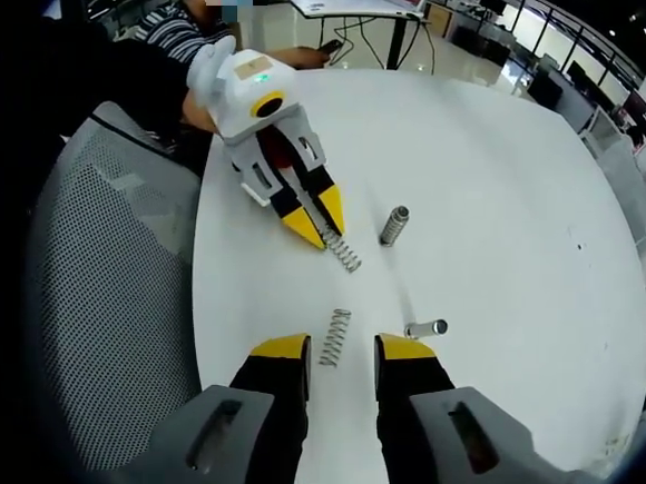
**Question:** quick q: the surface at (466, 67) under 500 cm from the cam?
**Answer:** yes

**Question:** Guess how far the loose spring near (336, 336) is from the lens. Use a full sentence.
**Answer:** The range from the camera to the loose spring near (336, 336) is 19.7 cm.

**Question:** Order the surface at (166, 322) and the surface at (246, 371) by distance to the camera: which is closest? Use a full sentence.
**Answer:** Of the surface at (166, 322) and the surface at (246, 371), the camera is closer to the surface at (246, 371).

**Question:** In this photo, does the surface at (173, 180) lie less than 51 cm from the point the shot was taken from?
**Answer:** yes

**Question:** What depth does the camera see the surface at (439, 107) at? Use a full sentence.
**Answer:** Along the camera's viewing axis, the surface at (439, 107) is 35.6 cm out.

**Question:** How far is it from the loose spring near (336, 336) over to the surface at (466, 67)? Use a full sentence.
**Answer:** The straight-line distance between the loose spring near (336, 336) and the surface at (466, 67) is 384.3 cm.

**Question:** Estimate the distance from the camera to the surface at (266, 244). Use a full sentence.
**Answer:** The surface at (266, 244) appears at a camera distance of 23.6 cm.

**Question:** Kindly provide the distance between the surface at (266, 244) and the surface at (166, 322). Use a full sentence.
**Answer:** The 3D distance between the surface at (266, 244) and the surface at (166, 322) comes to 13.7 cm.

